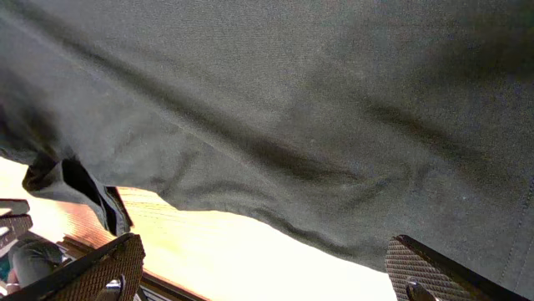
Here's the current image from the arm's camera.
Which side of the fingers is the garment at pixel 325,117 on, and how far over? Right: 3.5 cm
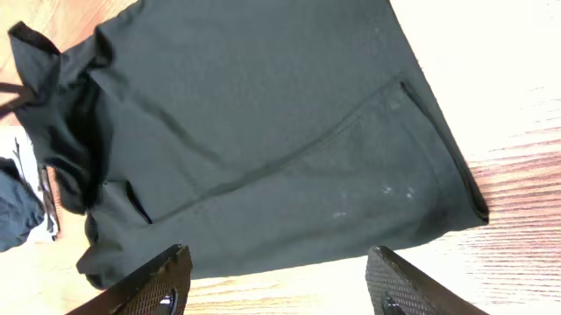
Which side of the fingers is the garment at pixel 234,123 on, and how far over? Left: 4.8 cm
